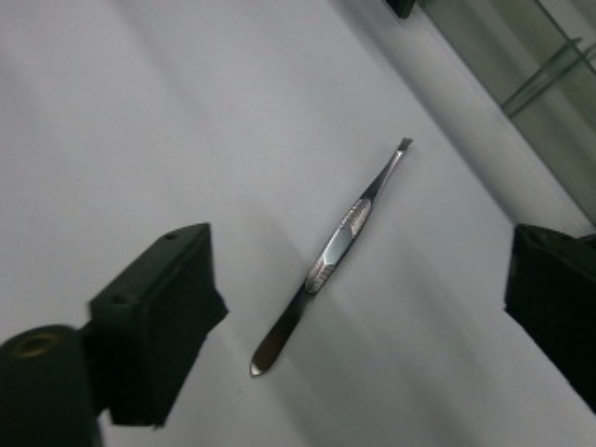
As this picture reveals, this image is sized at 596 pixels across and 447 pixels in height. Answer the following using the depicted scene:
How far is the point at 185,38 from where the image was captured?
14.4 centimetres

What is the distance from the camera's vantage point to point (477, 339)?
124mm

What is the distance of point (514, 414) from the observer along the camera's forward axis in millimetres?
120

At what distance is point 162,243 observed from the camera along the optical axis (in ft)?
0.28

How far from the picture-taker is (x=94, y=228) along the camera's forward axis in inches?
5.45

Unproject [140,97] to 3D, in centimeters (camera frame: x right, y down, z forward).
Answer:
(-5.4, -4.3, 14.3)

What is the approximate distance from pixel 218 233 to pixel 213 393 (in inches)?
1.99

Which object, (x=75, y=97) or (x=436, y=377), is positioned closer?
(x=436, y=377)

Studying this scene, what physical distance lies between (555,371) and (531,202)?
5.4cm

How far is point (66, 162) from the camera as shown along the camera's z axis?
0.466ft

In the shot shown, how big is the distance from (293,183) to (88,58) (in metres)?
0.09

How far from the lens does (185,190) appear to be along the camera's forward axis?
137 mm

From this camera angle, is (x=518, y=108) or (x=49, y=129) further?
(x=49, y=129)

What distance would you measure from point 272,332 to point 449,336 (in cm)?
5.6

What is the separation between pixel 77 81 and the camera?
0.476 feet

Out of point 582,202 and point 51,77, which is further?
point 51,77

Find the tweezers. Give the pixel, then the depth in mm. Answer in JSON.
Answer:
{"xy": [334, 257], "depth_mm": 130}

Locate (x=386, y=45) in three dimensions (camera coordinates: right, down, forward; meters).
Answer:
(0.031, -0.062, 0.138)
